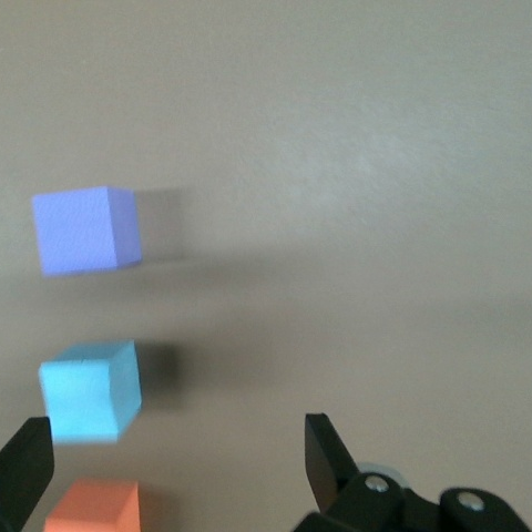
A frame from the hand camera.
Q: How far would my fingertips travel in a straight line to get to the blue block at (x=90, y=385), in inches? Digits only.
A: 7
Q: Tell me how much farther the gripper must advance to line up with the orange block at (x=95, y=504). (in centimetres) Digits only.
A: 20
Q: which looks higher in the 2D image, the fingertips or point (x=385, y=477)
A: the fingertips
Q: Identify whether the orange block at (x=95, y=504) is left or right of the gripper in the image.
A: left
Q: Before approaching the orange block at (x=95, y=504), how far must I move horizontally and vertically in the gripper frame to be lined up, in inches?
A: left by 3, then down by 7
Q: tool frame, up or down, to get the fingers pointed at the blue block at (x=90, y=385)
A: down
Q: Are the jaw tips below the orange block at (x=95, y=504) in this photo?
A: no
